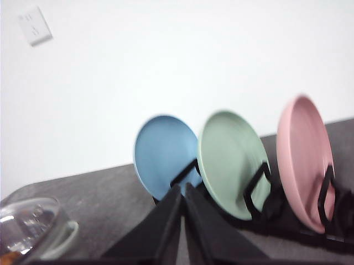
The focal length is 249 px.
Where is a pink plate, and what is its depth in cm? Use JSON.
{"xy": [304, 160], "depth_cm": 41.8}
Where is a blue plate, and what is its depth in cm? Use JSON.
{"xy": [163, 154], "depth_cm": 57.6}
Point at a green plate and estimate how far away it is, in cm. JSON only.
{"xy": [232, 166], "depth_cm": 48.3}
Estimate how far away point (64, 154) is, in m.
0.938
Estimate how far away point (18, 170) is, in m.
1.004
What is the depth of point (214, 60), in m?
0.709
